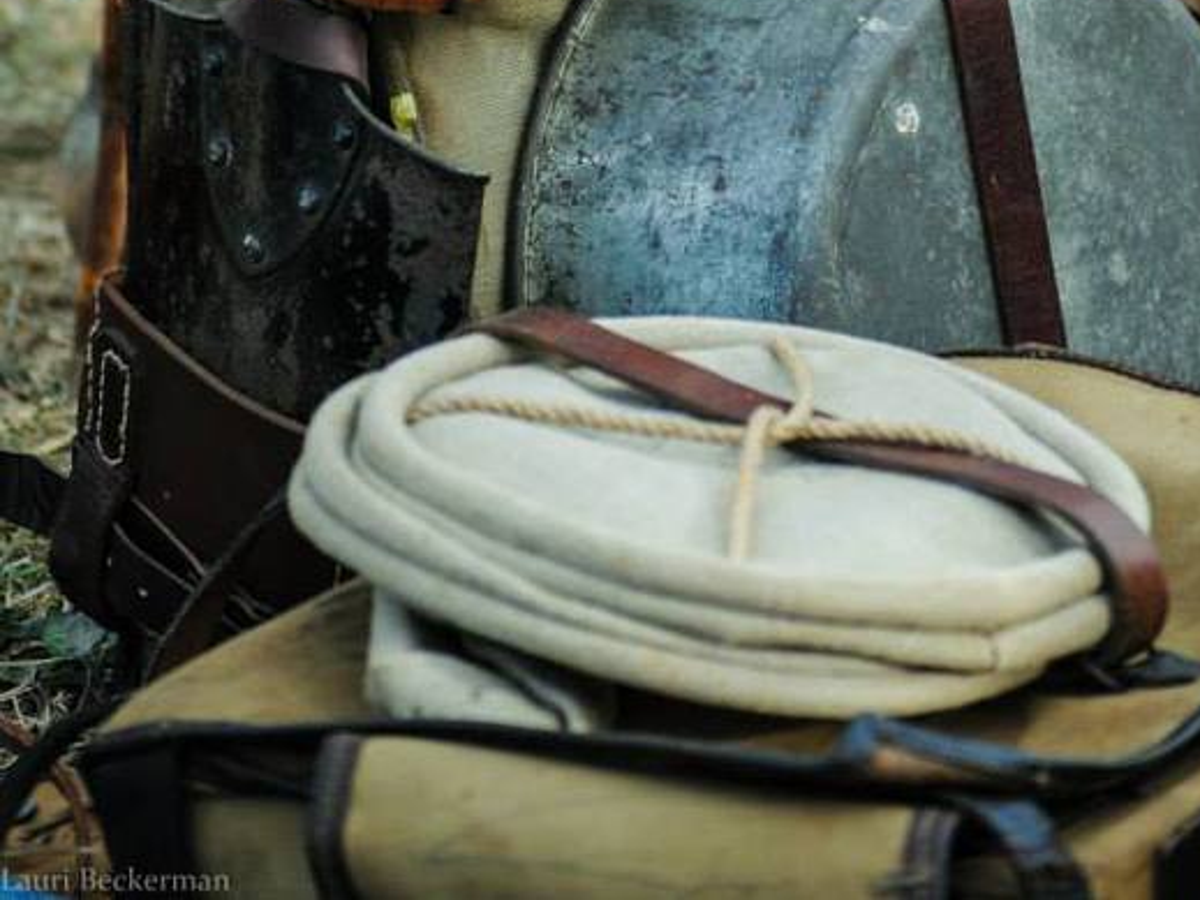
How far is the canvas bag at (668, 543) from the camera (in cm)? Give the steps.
Edges: (311, 420), (1153, 560)
Real size ~ 25.1 cm
Apparent size = sqrt((1153 - 311)**2 + (560 - 420)**2) = 854 px
Focal length ~ 7250 px
Depth = focal length * real size / apparent size = 7250 * 25.1 / 854 = 213.1 cm
